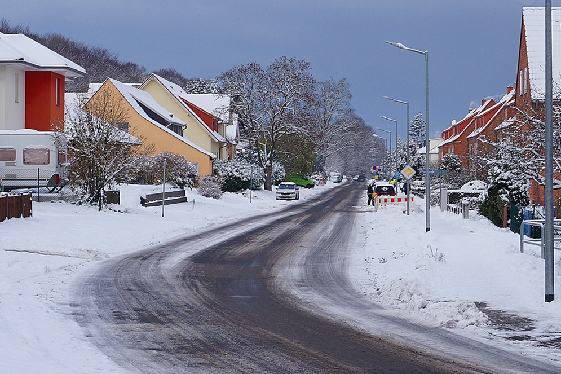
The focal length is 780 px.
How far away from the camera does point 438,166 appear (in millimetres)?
67791

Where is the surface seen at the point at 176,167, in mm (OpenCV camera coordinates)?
(-6573, -1241, 50544)

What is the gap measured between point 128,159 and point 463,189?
55.9ft

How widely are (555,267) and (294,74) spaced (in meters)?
52.0

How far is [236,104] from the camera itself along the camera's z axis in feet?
230

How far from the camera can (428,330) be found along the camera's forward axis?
11.6 m

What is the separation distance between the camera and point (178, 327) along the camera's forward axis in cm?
1164

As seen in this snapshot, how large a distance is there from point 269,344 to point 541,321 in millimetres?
4466

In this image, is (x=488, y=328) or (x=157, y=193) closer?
(x=488, y=328)

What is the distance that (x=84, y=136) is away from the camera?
3294 cm

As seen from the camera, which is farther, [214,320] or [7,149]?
[7,149]

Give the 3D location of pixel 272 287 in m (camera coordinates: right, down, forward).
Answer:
(-0.16, 2.01, 15.82)

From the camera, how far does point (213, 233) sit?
29593mm

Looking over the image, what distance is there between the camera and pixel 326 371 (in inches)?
354

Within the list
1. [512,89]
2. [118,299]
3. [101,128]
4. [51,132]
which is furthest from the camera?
[512,89]

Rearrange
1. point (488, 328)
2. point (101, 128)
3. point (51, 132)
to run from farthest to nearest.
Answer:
point (51, 132)
point (101, 128)
point (488, 328)

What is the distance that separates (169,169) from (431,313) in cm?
3752

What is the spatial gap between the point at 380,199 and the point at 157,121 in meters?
23.0

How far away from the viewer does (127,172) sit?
34.1m

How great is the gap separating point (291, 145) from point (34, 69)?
33.1 meters

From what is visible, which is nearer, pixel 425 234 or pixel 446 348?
pixel 446 348

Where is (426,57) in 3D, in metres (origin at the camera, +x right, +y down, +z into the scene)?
(5.81, -5.14, 30.73)

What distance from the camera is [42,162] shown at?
37.8 metres
